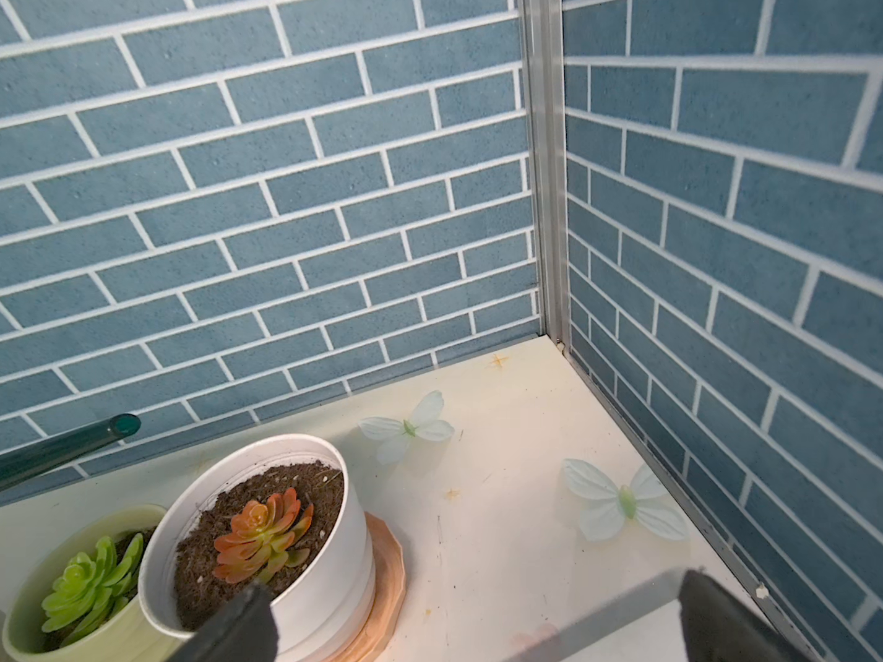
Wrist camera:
> By how much should the gripper move forward to bring its tips level with the succulent at x=260, y=538? [centimeters]
13.0
> Is the white pot at x=322, y=608 on the left or right of the gripper as seen in the photo?
left
> Test item: indicate whether the succulent at x=260, y=538 is located left or right of the gripper.
left
> Camera frame question: should the TCP go up or down to point at the white pot at x=322, y=608?
down
> Distance from the jaw tips to the white pot at x=322, y=608 along the approach axis? [centimeters]
10.1
